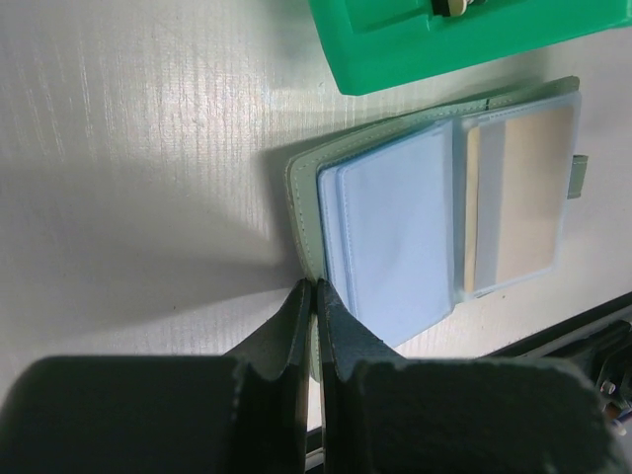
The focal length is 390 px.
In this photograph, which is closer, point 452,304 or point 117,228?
point 117,228

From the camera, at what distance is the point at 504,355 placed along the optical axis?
0.264m

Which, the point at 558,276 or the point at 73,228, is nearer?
the point at 73,228

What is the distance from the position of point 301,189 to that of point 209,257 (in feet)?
0.131

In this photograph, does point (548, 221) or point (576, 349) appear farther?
point (576, 349)

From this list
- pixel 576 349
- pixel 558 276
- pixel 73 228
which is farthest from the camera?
pixel 576 349

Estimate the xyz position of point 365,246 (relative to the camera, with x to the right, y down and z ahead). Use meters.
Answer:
(0.022, 0.001, 0.153)

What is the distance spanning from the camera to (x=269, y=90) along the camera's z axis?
0.411 feet

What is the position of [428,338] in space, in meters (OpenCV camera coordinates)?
(0.066, 0.052, 0.214)

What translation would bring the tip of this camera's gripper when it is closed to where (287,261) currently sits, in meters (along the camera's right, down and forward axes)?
(-0.007, -0.011, 0.002)

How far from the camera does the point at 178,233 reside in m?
0.127

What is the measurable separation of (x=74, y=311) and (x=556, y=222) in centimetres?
22.0

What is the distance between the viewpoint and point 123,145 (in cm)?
11.1

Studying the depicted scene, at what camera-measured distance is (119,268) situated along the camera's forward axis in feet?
0.400

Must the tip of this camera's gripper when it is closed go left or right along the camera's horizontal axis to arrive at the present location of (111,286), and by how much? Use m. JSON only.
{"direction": "left", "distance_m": 0.061}

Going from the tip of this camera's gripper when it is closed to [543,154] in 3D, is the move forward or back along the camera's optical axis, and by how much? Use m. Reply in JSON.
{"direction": "forward", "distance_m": 0.026}

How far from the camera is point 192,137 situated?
11.9cm

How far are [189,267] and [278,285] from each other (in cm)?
3.7

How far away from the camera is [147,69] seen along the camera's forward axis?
0.351 feet

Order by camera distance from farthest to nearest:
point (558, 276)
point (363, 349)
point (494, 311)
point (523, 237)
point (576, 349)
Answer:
1. point (576, 349)
2. point (558, 276)
3. point (494, 311)
4. point (523, 237)
5. point (363, 349)

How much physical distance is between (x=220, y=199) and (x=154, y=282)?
0.035 metres

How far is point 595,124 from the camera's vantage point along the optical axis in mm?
224

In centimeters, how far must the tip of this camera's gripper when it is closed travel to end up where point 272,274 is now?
1.4

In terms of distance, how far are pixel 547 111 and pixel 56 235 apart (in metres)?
0.196

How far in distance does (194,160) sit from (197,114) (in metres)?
0.014

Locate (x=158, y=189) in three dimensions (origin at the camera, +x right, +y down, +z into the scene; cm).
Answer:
(-4.6, -1.7, 11.9)

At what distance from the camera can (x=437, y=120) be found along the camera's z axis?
15.8 centimetres
